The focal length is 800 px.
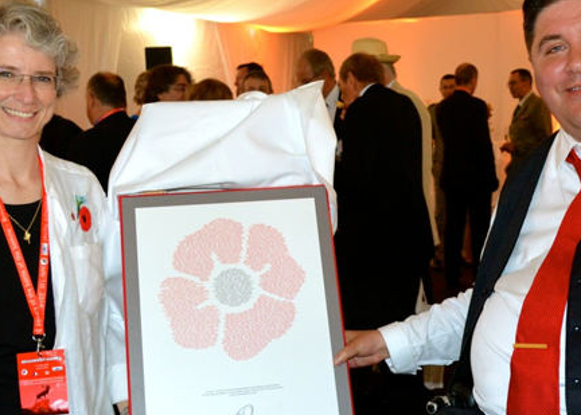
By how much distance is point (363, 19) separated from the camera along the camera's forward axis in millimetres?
13612

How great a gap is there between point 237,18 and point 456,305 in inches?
389

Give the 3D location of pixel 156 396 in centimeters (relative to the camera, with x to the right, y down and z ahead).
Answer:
(-30, 42, 180)

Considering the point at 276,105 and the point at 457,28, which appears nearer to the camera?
the point at 276,105

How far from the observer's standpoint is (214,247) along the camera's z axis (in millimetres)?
1930

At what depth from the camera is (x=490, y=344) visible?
180 cm

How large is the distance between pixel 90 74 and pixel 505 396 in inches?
321

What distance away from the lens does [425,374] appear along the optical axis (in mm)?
4426

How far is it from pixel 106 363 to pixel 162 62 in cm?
595

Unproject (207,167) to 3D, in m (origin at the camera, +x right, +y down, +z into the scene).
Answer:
(-0.21, -0.10, 2.08)

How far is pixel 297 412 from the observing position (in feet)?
6.01

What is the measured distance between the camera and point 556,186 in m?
1.90

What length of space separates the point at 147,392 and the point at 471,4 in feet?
41.6

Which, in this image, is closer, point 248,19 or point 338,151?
point 338,151

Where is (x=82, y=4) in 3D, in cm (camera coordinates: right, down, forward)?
(-232, -228, 903)

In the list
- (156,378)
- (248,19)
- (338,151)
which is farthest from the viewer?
(248,19)

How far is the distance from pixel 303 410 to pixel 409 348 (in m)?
0.35

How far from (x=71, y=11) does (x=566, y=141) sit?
7.86 metres

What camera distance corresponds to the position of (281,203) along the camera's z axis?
199cm

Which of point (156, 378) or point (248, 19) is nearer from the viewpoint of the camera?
point (156, 378)

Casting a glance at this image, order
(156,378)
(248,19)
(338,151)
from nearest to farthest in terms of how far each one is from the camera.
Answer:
(156,378)
(338,151)
(248,19)

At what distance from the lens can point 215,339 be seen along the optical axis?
73.1 inches

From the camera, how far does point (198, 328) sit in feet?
6.10
